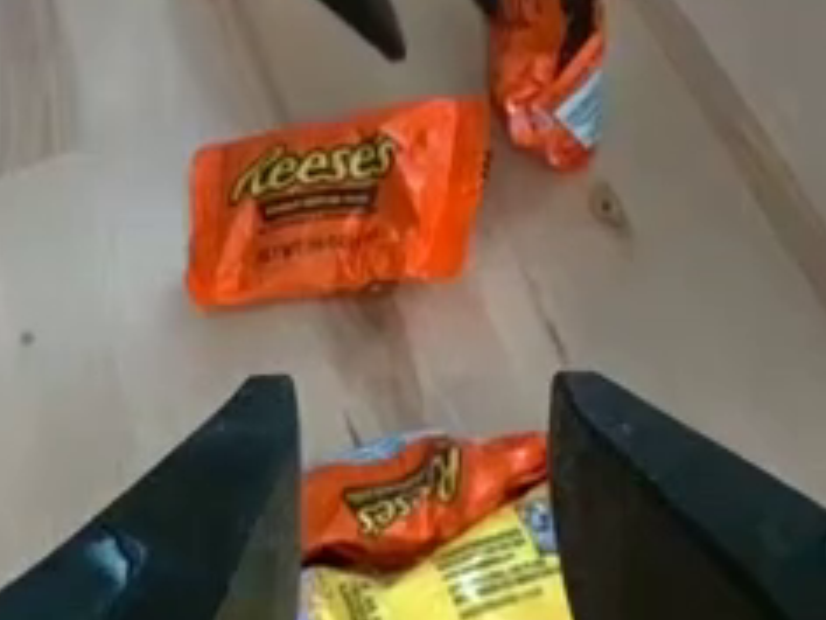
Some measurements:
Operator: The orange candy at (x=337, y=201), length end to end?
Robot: About 7.9 centimeters.
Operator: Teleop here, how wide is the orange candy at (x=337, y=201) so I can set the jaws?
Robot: About 4.3 centimeters.
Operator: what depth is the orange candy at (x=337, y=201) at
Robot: About 29.7 centimeters.
